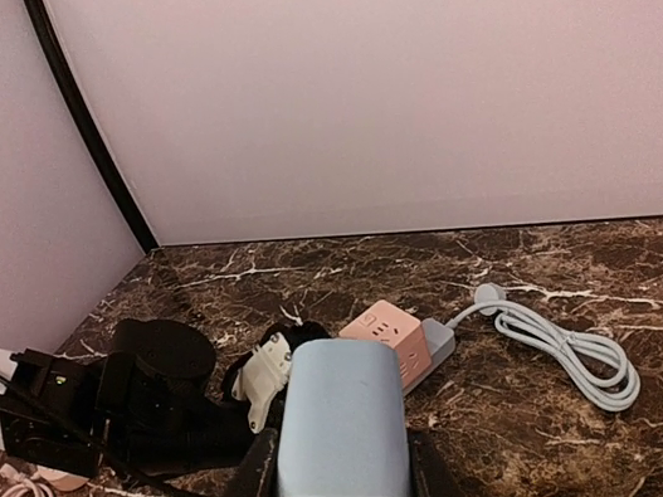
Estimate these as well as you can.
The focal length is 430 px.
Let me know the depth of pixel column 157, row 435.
I'd say 0.265 m.
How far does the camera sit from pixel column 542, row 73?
Around 0.481 m.
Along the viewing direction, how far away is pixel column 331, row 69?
I'd estimate 0.587 m.
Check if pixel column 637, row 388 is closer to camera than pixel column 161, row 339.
Nope
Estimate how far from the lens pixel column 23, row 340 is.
It's 0.693 m away.
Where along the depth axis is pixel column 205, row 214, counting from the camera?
0.868 m from the camera.
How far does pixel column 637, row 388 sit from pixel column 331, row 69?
Straight line: 0.551 m.
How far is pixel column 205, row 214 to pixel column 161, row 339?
I'd say 0.636 m.
